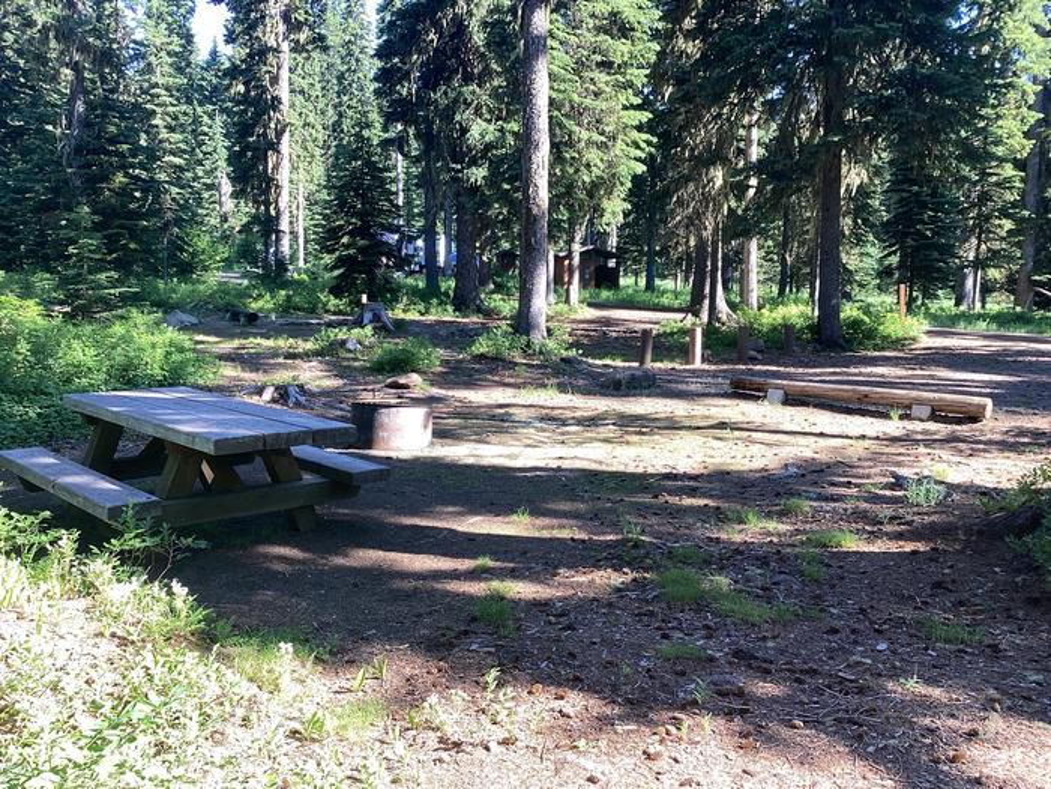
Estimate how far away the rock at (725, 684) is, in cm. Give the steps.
Endpoints: (710, 685), (744, 686)
Physical span ≈ 16.0 cm
Span in the image = √((744 − 710)² + (686 − 685)²) = 34 px
Focal length ≈ 790 px
Distance from the camera = focal length × physical span / span in the image = 790 × 16.0 / 34 = 371.8 cm
